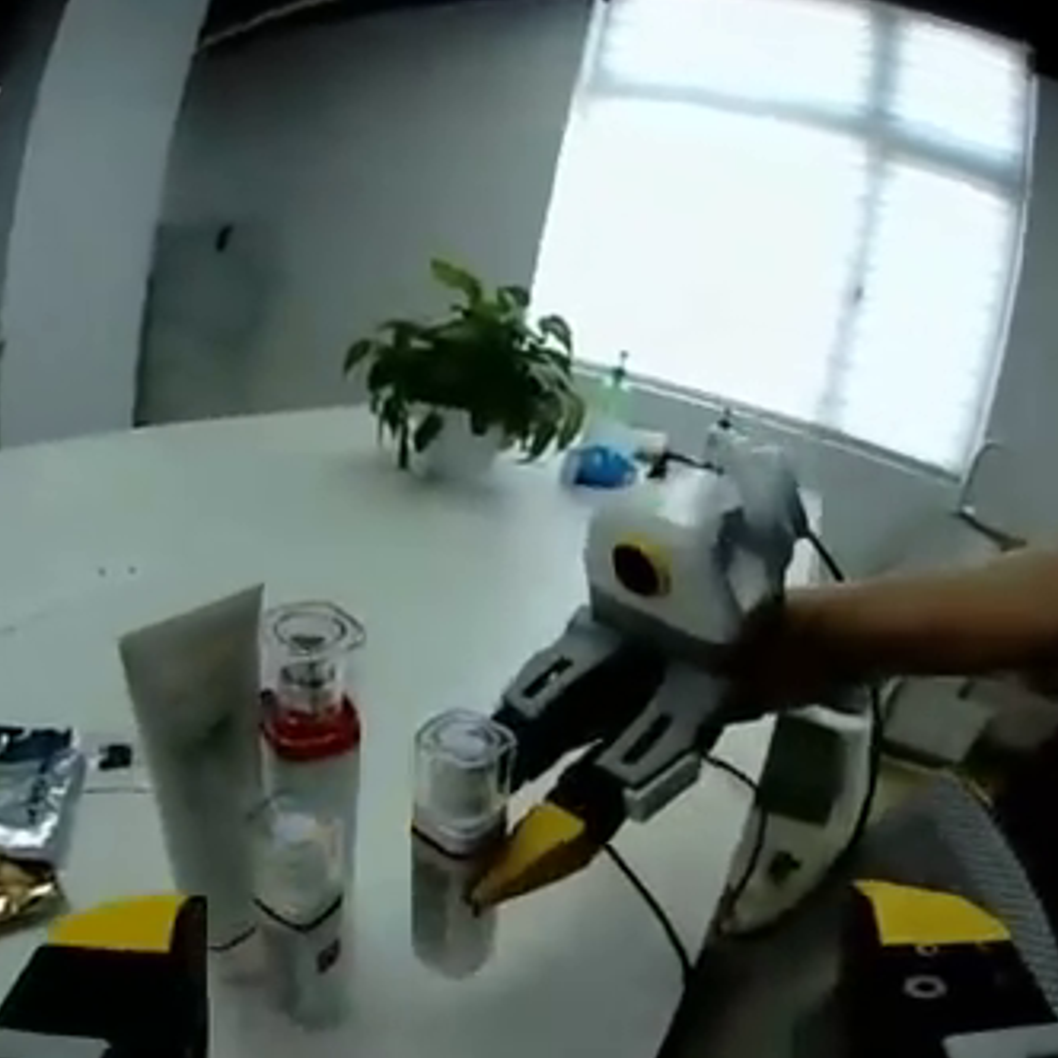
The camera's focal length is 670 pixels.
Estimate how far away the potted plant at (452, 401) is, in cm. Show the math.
Physical span ~ 31.2 cm
Opposite edges: (398, 458), (531, 320)
Apparent span = sqrt((531 - 398)**2 + (458 - 320)**2) = 192 px
Depth = focal length * physical span / apparent span = 670 * 31.2 / 192 = 108.9 cm
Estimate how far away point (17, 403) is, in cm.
215.5
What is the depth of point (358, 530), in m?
0.83
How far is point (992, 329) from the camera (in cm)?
183.7
